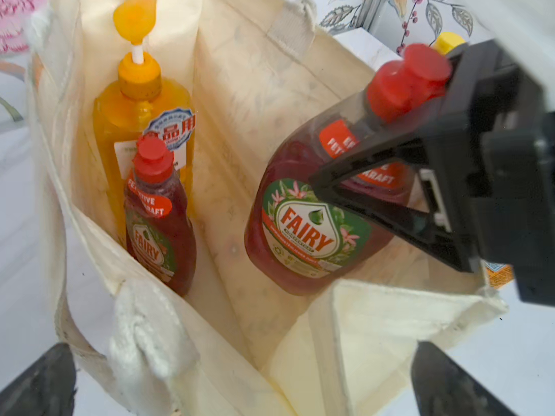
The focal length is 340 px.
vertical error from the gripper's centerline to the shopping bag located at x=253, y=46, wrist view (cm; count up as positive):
5
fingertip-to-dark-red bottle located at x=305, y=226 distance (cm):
13
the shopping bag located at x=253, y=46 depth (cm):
28
